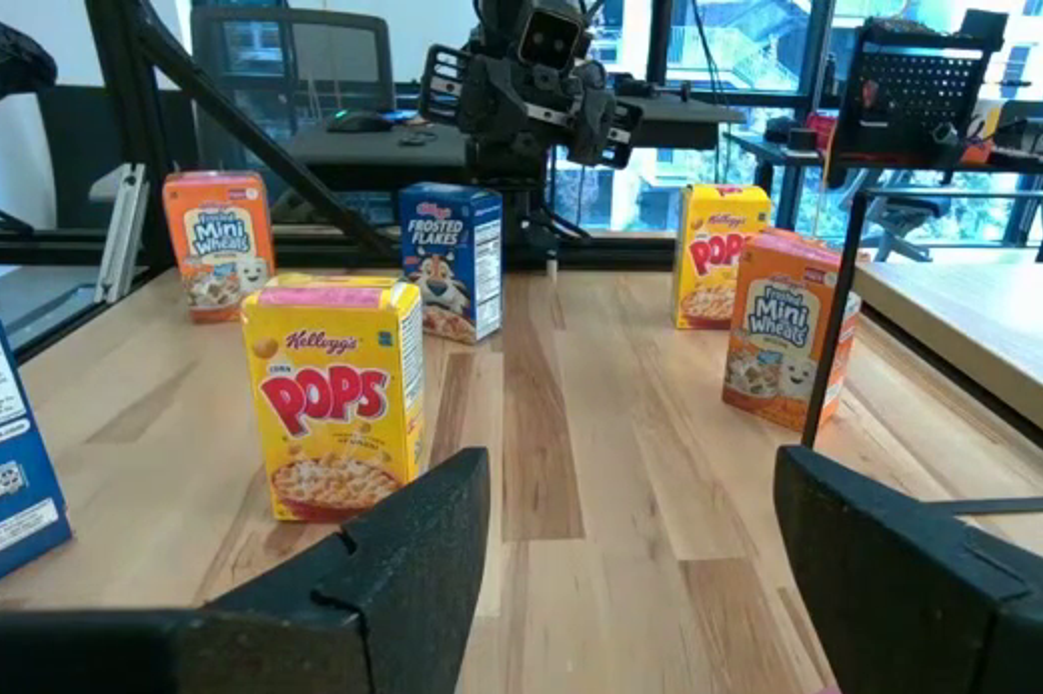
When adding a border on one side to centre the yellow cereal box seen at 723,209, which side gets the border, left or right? right
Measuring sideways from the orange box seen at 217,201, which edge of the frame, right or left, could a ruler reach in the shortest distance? left
